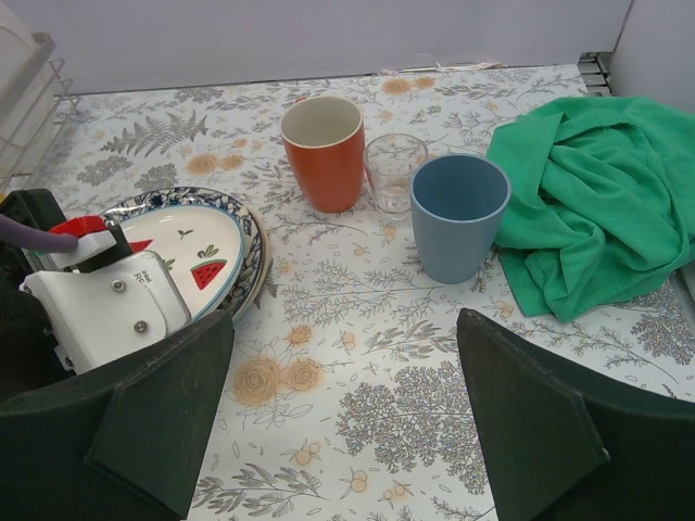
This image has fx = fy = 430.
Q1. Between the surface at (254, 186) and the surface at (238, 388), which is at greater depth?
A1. surface at (254, 186)

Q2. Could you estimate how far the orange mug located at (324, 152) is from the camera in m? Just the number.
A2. 0.391

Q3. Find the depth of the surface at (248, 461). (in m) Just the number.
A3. 0.333

